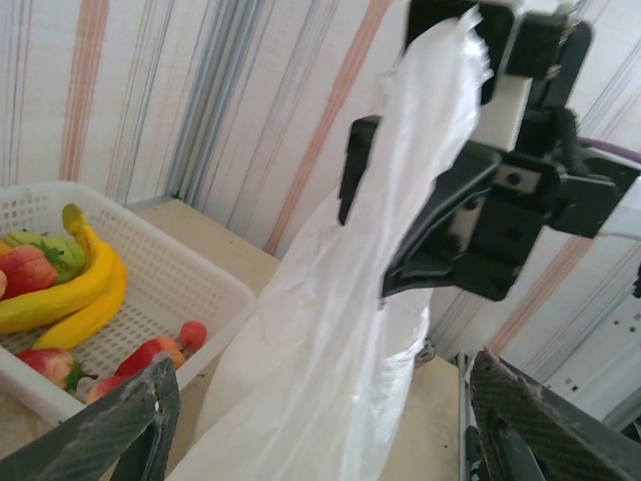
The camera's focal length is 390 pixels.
(1) Tell which is farther away: point (294,60) or point (490,275).
Solution: point (294,60)
(2) distance camera point (85,441)
Roughly is fine.
Solution: about 6 centimetres
(3) Compare point (98,304) with point (200,364): which one is closer to the camera?
Solution: point (200,364)
(4) Report the depth value at point (228,203). Roughly is fine.
Solution: about 91 centimetres
(5) Point (502,91) — depth? Roughly is fine.
Solution: about 17 centimetres
(6) What distance is there between point (200,364) and point (294,60)? Roughly is fine.
Solution: about 61 centimetres
